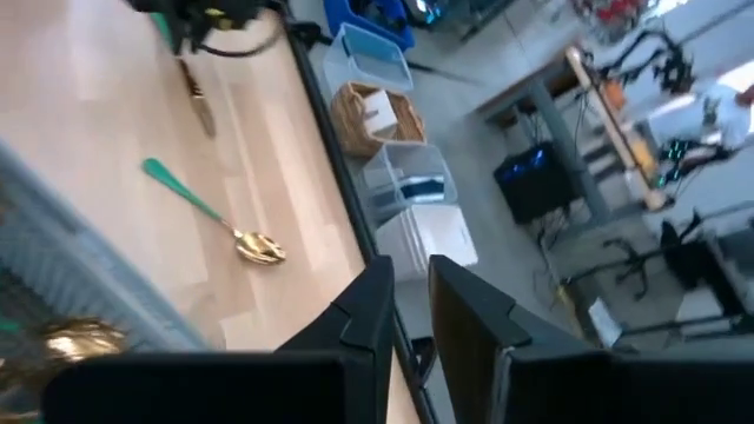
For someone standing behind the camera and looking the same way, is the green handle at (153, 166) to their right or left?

left

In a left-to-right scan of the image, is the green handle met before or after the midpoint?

before

